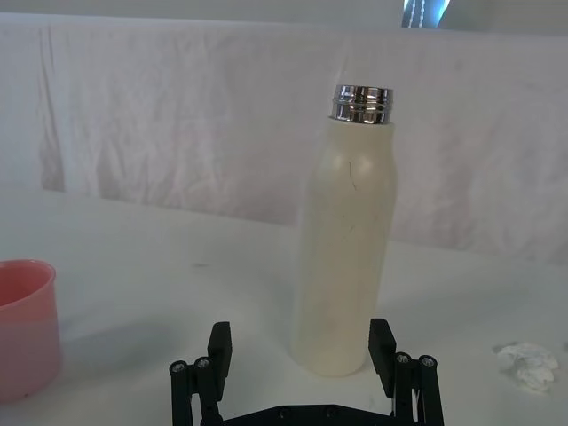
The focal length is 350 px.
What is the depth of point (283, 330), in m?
0.337
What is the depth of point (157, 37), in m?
0.578
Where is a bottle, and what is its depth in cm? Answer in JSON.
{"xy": [351, 186], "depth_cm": 22.3}
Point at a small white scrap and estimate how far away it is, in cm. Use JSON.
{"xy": [531, 364], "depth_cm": 31.0}
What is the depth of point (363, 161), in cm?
21.9
